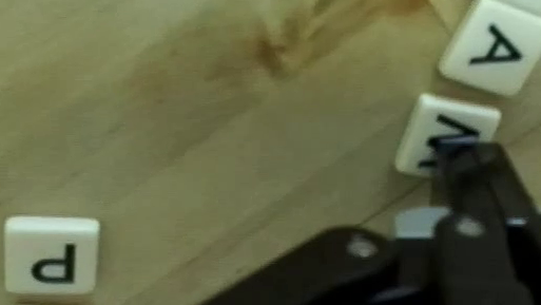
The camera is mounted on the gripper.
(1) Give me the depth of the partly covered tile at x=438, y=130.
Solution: Estimated at 16.6cm.
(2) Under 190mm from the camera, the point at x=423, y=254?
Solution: yes
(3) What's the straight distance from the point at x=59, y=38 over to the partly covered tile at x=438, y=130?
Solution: Straight line: 8.0cm.
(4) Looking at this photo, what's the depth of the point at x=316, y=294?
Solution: Depth: 10.8cm.
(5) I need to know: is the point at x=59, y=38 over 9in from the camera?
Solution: no
